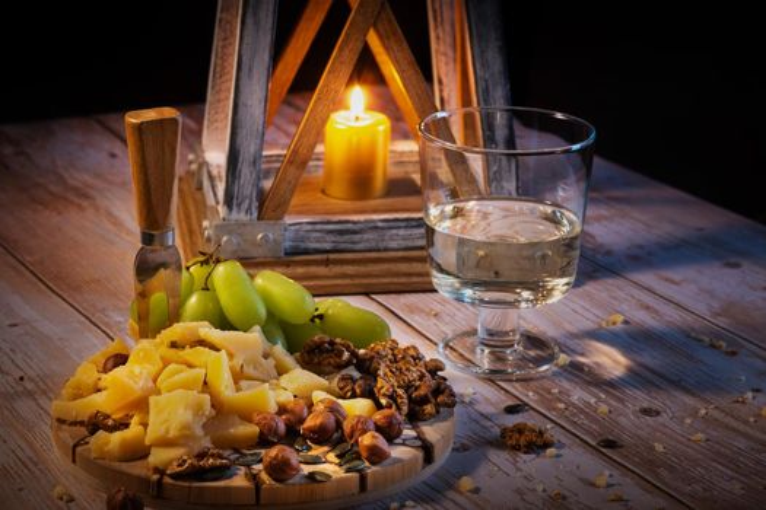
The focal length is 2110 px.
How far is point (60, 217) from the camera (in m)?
1.25
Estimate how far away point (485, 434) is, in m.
0.98
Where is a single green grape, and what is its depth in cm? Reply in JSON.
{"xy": [352, 324], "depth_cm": 103.3}
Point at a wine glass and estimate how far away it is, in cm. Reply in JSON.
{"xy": [504, 225], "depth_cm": 103.4}
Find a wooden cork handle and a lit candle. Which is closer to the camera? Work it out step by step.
Wooden cork handle: at (153, 163), depth ≈ 96.6 cm
Lit candle: at (356, 152), depth ≈ 118.0 cm
Depths: 96.6 < 118.0
Answer: wooden cork handle
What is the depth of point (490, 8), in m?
1.14
